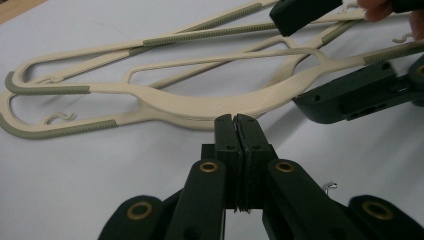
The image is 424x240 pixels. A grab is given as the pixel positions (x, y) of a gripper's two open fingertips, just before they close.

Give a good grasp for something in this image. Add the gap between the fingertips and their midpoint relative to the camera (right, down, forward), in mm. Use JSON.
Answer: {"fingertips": [[69, 119], [95, 80]], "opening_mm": 42, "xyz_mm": [-116, -18, 194]}

